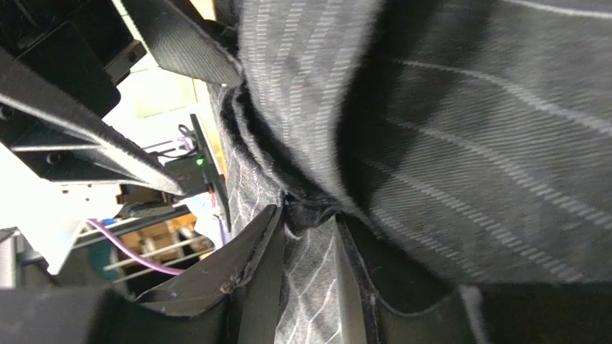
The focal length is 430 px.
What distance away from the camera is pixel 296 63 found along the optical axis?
0.120m

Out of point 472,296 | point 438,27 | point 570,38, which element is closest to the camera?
point 472,296

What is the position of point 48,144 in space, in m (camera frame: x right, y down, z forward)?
(-0.112, -0.012, 0.184)

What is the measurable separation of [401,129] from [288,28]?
1.72 inches

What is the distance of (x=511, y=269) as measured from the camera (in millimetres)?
83

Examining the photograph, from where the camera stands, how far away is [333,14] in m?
0.105

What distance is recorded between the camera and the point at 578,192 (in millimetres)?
68

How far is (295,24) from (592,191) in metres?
0.082

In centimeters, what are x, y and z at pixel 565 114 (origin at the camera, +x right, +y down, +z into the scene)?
(4.2, -0.9, 6.7)

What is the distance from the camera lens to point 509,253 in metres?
0.083

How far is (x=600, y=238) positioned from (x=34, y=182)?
57.1 cm

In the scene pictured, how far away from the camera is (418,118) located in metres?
0.099

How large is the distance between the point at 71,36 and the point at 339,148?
0.515 ft

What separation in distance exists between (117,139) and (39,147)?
43 millimetres

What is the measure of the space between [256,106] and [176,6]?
82 mm

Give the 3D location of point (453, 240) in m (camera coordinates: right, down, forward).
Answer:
(0.033, 0.016, 0.096)

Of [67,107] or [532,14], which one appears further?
[67,107]

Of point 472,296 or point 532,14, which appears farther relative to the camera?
point 532,14

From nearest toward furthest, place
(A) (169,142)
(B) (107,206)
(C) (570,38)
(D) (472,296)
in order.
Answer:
(D) (472,296), (C) (570,38), (B) (107,206), (A) (169,142)

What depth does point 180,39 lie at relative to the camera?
211mm

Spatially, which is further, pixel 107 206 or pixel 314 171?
pixel 107 206

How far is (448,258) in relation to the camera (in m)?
0.098

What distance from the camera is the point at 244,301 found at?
0.250 feet
